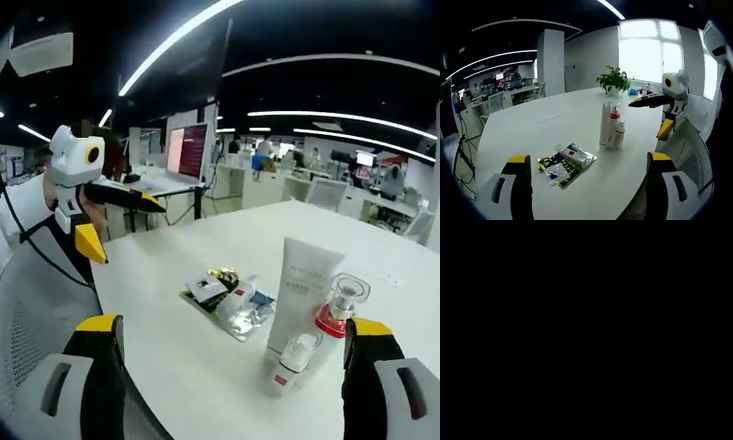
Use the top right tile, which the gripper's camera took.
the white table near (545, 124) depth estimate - 51.7 cm
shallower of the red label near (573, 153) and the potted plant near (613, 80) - the red label
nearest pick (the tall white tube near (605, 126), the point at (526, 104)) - the tall white tube near (605, 126)
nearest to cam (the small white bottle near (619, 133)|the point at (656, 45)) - the small white bottle near (619, 133)
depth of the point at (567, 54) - 360.8 cm
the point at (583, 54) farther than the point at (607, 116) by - 278.1 cm
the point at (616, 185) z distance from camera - 20.3 cm
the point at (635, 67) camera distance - 211.9 cm
